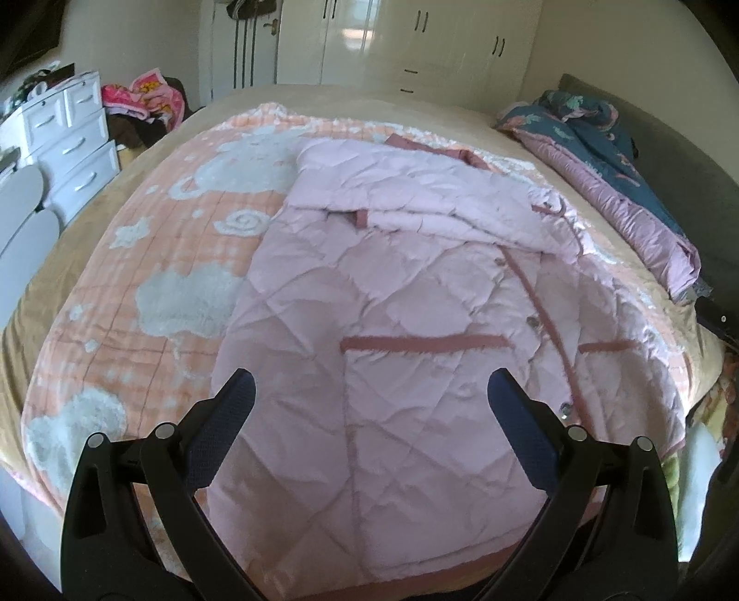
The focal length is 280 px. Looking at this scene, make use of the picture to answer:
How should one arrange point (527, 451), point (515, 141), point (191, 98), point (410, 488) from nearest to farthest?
point (527, 451), point (410, 488), point (515, 141), point (191, 98)

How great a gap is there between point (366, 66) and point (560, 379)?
2726mm

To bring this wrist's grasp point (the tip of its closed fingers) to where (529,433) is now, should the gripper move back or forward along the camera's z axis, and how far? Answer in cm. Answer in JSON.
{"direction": "back", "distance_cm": 6.1}

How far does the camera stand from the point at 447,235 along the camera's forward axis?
33.9 cm

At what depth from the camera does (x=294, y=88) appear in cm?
113.5

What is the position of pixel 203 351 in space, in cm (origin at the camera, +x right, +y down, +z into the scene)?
(-14.0, 4.8, 20.9)

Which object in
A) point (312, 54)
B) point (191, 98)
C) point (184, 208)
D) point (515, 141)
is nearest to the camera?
point (184, 208)

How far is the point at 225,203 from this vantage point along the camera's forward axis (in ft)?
1.17

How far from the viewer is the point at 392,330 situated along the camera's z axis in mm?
223

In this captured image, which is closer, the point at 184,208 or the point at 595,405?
the point at 595,405

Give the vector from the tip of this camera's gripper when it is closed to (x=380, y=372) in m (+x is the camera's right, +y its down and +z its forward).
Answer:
(0.008, 0.020, 0.063)

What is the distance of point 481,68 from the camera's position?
1.94 metres

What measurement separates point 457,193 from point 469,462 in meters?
0.30

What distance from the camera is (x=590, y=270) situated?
359 mm

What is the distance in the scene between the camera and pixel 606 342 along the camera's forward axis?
0.25 metres

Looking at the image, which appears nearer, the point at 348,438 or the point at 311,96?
the point at 348,438

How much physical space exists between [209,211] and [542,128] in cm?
129.4

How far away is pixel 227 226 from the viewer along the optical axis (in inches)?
12.68

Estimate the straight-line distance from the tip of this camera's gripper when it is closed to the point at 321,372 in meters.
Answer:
0.07

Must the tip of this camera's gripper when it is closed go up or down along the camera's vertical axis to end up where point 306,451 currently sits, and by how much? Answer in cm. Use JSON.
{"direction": "down", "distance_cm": 5.9}

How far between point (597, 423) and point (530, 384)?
9.1 centimetres

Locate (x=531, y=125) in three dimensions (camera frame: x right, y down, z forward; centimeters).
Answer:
(73.2, -76.2, 96.3)

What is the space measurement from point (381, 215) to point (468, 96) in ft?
9.23

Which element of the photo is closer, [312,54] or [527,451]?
[527,451]

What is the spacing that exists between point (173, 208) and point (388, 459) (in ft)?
1.35

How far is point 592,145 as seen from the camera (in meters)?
0.85

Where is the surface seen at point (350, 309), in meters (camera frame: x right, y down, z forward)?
(-0.015, 0.012, 0.230)
